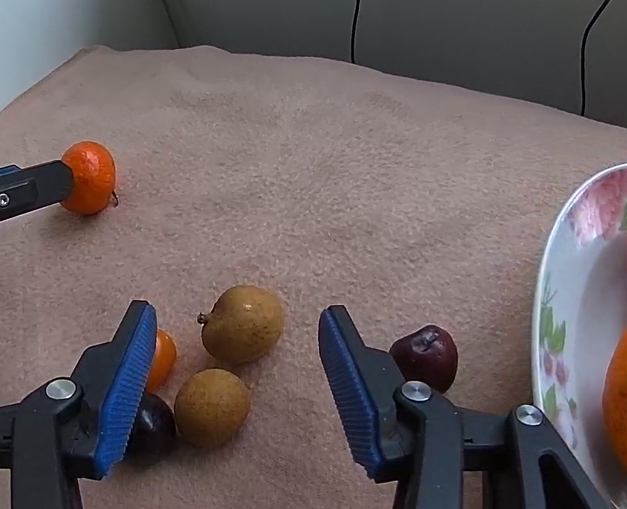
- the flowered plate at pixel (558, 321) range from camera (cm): 11.6
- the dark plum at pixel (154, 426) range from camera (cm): 11.6
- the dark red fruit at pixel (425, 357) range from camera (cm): 12.5
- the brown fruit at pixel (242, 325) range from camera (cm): 13.3
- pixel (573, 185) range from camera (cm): 17.8
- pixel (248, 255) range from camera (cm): 17.6
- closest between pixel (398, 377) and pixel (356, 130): pixel (398, 377)
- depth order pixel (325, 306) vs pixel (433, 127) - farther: pixel (433, 127)
